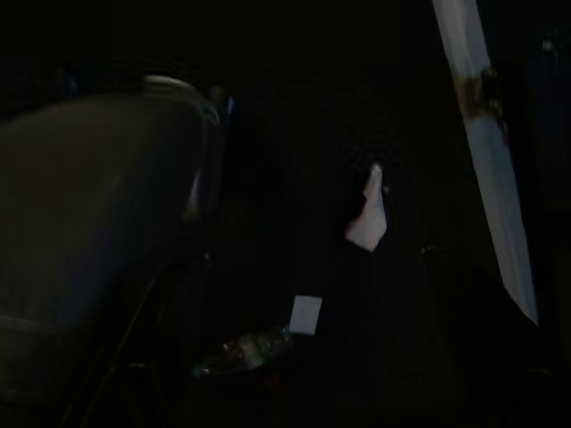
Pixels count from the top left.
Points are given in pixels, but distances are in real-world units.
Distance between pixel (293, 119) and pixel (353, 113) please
72 millimetres
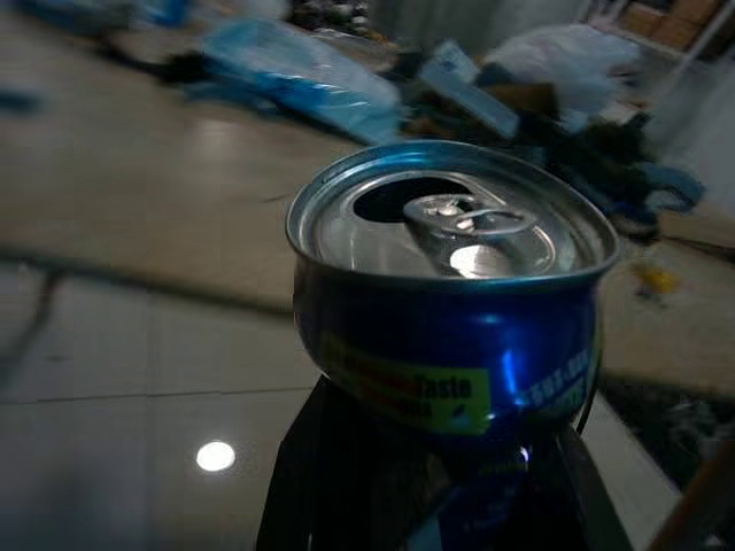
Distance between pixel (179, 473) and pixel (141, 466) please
68 millimetres
